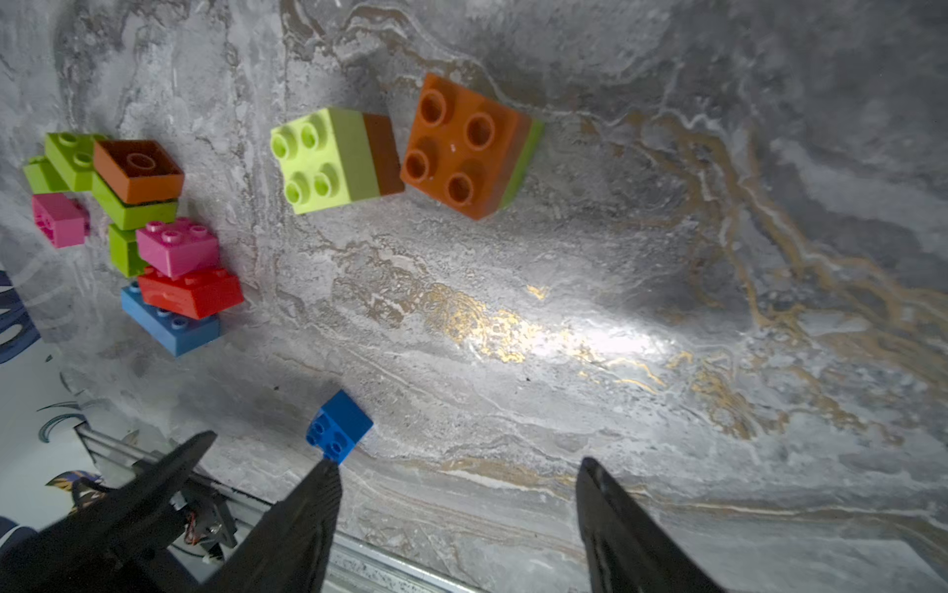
- Gripper-view vertical move to the square lime green brick at (321,149): up
- the blue lego brick at (179,332) depth along approach from the gripper tips (centimeters): 13.7
- left/right shift for the blue lego brick at (179,332) (centimeters; positive means right): -20.3
- the square lime green brick at (321,149) horizontal side vs hand: left
- the square lime green brick at (321,149) depth (from camera) (centimeters): 12.3
